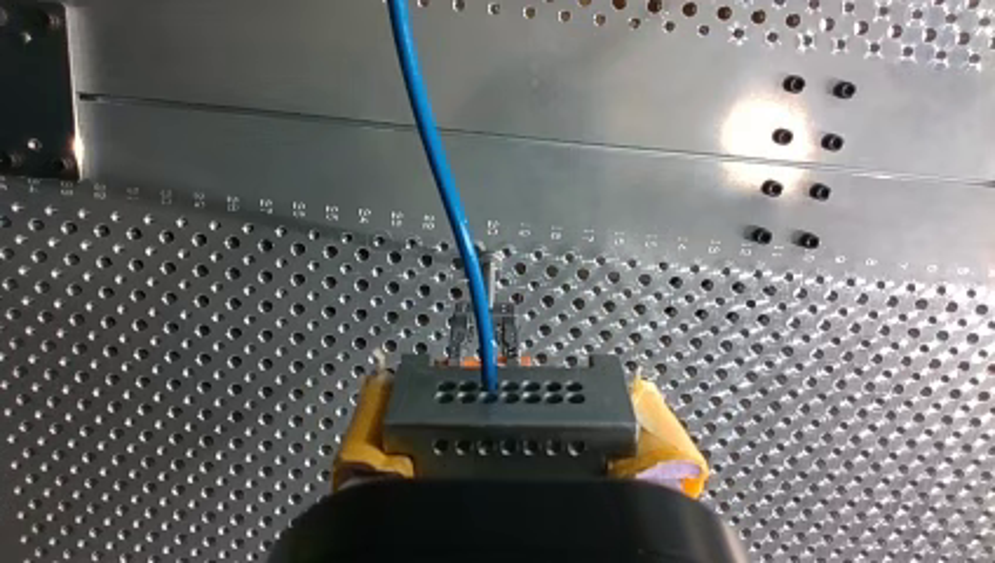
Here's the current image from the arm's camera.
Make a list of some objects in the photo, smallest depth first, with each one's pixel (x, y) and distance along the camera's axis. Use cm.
black metal plate: [36, 97], 40.9 cm
black screw: [8, 160], 41.8 cm

